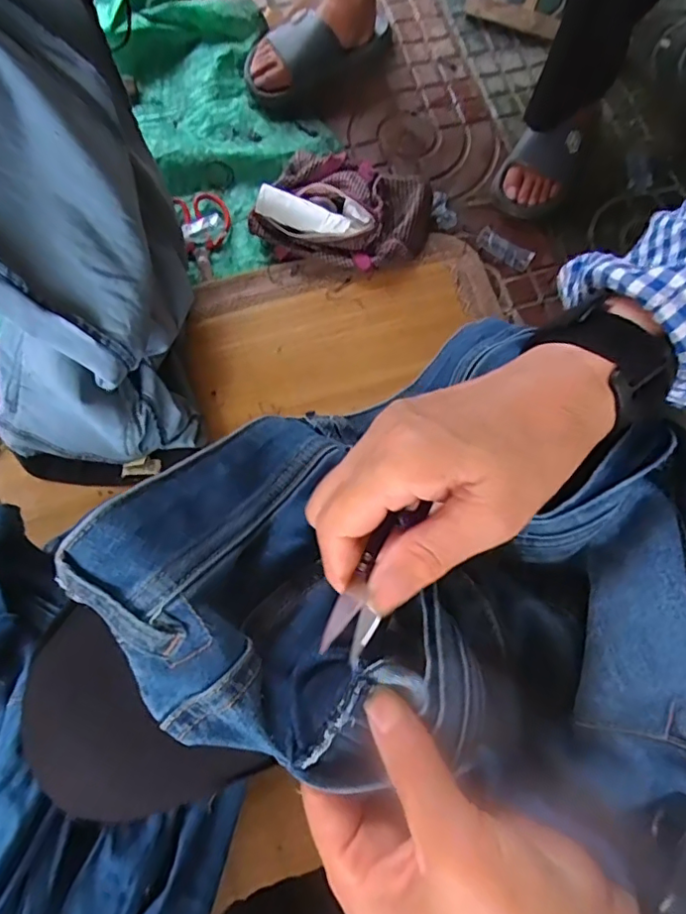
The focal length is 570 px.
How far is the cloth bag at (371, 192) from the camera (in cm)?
83.1
